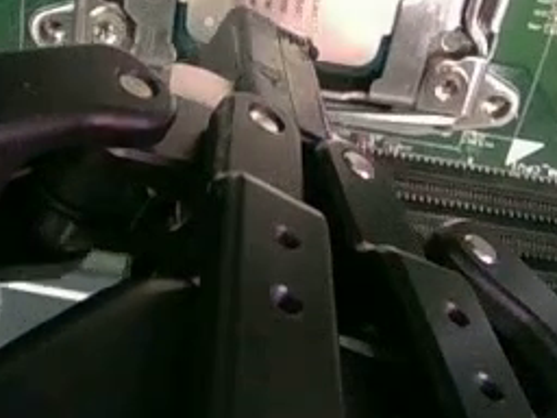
Q1. Depth to the spot at <477, 360>, please. Use centimeters. Answer in JSON.
A1. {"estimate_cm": 9.3}

Q2. Guess how far the spot at <238, 212> is from the lens. Use centimeters. Answer in JSON.
A2. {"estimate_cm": 9.5}

Q3. Tell me how far into the scene the spot at <275, 286> sits, measured from the camera. Use centimeters. Answer in JSON.
A3. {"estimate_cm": 8.7}

Q4. If I'm looking through this camera, how far away is the spot at <162, 114> in centimeters? Answer in JSON.
A4. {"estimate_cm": 11.1}

Q5. Is the spot at <229, 332> nearer than 4.3 centimetres to the camera or not? Answer in JSON.
A5. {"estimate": false}

